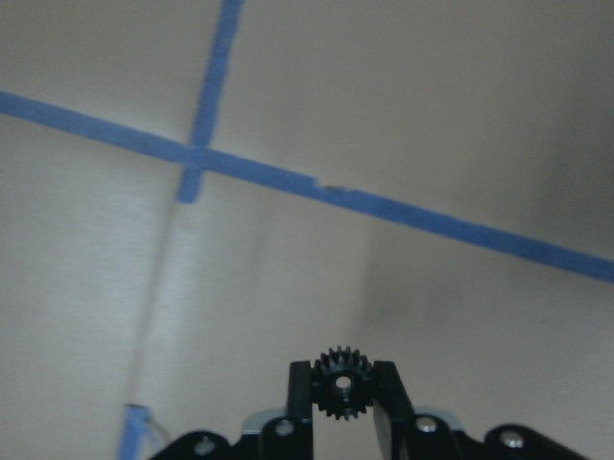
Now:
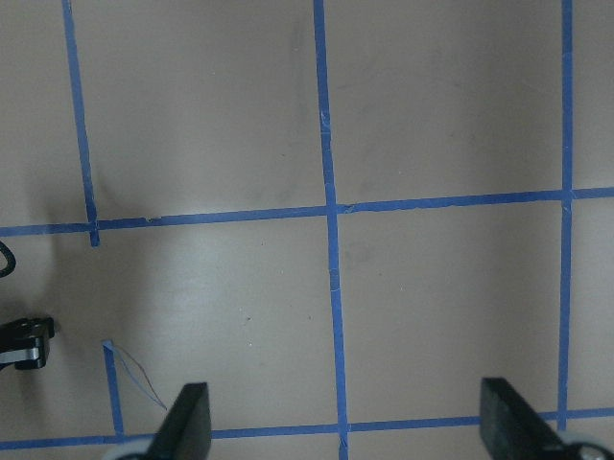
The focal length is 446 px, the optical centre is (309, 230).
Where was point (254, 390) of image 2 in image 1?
out of view
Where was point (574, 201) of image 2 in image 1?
out of view
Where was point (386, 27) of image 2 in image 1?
out of view
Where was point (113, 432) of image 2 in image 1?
out of view
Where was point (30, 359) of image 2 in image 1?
moved
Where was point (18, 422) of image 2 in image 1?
out of view
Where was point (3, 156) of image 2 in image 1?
out of view
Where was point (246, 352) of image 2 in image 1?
out of view
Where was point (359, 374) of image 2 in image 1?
out of view
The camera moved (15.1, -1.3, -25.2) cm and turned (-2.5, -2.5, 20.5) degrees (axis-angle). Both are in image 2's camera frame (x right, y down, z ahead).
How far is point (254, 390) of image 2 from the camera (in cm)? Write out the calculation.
In image 1: out of view, so can't triangulate
Estimated depth ≈ 48.4 cm
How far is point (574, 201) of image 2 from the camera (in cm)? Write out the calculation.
In image 1: out of view, so can't triangulate
Estimated depth ≈ 45.2 cm
